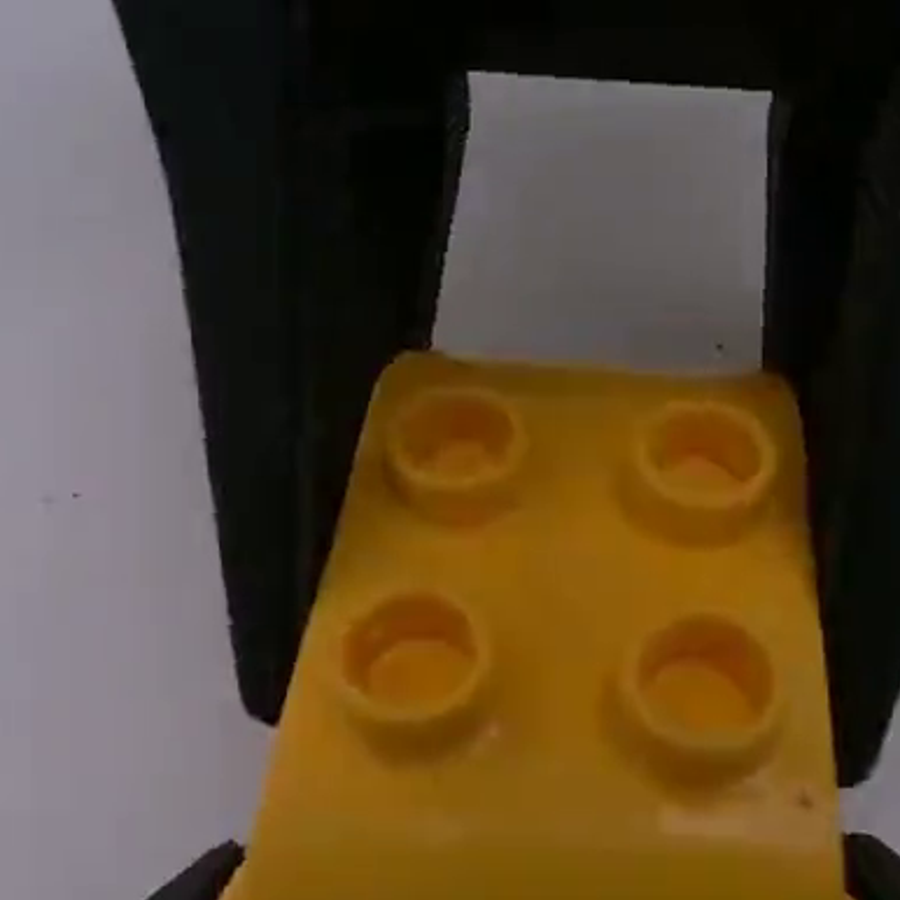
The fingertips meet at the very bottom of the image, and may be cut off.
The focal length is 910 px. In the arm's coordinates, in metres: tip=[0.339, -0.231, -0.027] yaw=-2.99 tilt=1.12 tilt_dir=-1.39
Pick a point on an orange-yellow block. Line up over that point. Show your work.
Orange-yellow block: at (542, 875)
Going straight down, the gripper lands at: (542, 889)
Offset right in the picture ≈ 0.003 m
Offset up in the picture ≈ -0.013 m
Picture right, in the arm's axes = (cos(yaw), sin(yaw)) = (cos(-2.99), sin(-2.99)) = (-0.989, -0.151)
Picture up, in the arm's axes = (-sin(yaw), cos(yaw)) = (0.151, -0.989)
Move = offset right * picture right + offset up * picture up = 0.003 * (-0.989, -0.151) + (-0.013) * (0.151, -0.989) = (-0.005, 0.012) m
Goal = tip + move = (0.339, -0.231) + (-0.005, 0.012) = (0.334, -0.219) m
Length of the move = sqrt((-0.005)^2 + 0.012^2) = 0.013 m
Already lined up (within 0.02 m)? 0.013 < 0.02, so yes
